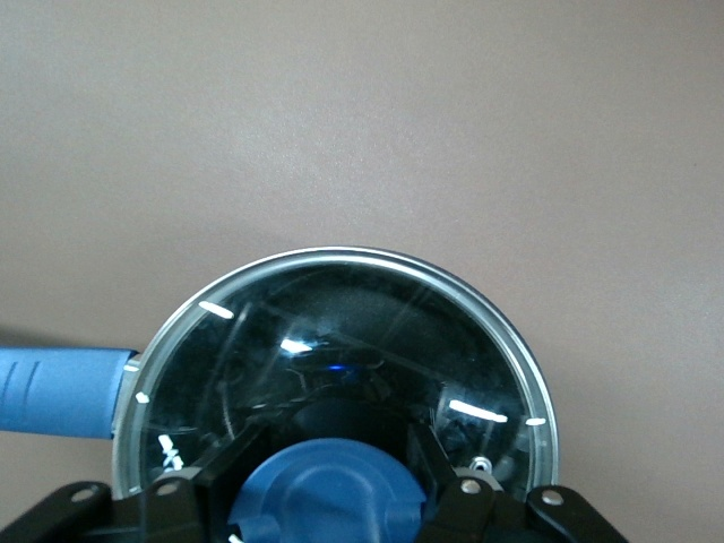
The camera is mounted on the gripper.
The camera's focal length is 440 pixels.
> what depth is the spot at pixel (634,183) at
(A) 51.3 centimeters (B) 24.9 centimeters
B
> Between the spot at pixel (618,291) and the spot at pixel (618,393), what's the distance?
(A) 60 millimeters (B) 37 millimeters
A
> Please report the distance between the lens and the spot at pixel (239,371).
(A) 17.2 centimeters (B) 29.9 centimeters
A
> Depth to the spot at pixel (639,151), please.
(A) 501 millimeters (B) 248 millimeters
B
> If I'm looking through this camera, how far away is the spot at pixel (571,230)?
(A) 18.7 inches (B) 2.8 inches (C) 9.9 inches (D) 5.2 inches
C
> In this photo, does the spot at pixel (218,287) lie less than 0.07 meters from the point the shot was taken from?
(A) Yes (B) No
B
